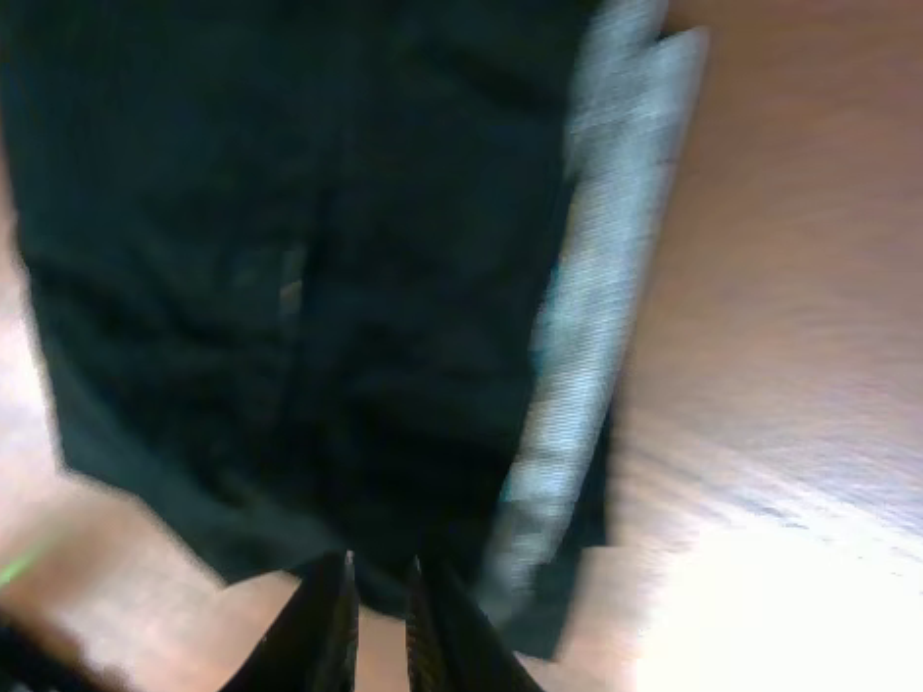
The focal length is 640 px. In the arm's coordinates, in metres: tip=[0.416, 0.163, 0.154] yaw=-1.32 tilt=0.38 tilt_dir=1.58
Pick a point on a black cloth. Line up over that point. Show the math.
Black cloth: at (292, 189)
Where the gripper would land: (539, 313)
Offset right in the image: about -0.100 m
Offset up in the image: about 0.041 m
Image right, in the arm's axes = (cos(yaw), sin(yaw)) = (cos(-1.32), sin(-1.32)) = (0.248, -0.969)
Image up, in the arm's axes = (-sin(yaw), cos(yaw)) = (0.969, 0.248)
Move = offset right * image right + offset up * image up = -0.100 * (0.248, -0.969) + 0.041 * (0.969, 0.248) = (0.015, 0.107) m
Target = tip + move = (0.416, 0.163) + (0.015, 0.107) = (0.431, 0.270) m
Length of the move = sqrt(0.015^2 + 0.107^2) = 0.108 m
Already lined up (within 0.02 m)? 0.108 >= 0.02, so no
